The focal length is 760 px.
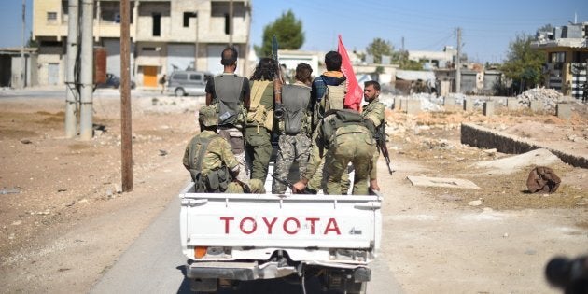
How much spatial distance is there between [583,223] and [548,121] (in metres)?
23.5

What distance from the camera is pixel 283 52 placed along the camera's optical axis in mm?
70062

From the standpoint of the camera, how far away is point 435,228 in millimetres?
11398

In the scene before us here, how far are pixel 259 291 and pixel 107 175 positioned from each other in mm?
11903

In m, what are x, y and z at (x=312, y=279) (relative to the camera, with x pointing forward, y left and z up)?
(8.45, -0.20, -1.47)

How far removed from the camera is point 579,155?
52.6 feet

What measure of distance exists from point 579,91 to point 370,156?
50314mm

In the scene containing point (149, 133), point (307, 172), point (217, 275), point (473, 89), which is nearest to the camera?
point (217, 275)

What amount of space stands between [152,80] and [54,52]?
999cm

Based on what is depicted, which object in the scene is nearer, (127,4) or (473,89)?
(127,4)

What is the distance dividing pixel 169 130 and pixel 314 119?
2695 centimetres

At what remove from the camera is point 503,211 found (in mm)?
12453

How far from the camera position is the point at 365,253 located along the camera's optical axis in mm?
6629

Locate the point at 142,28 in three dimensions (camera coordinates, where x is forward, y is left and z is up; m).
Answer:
(75.81, 15.11, 11.81)

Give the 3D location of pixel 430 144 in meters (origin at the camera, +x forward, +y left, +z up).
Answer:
(26.44, -4.75, 0.10)

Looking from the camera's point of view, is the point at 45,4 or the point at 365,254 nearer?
the point at 365,254

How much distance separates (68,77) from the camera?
2584cm

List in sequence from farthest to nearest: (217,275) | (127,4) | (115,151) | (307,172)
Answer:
(115,151)
(127,4)
(307,172)
(217,275)

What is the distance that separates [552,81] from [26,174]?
49470mm

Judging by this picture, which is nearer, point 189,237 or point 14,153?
point 189,237

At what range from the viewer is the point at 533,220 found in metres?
11.5

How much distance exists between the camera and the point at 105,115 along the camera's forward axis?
41.5 metres

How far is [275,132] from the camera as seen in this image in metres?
8.69
